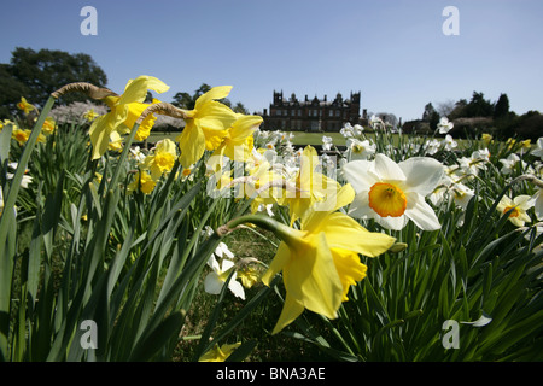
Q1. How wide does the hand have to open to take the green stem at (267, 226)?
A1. ~0.8 centimetres

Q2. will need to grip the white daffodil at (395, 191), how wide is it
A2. ~8.6 centimetres

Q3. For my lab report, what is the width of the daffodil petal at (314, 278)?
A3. ~3.0 centimetres

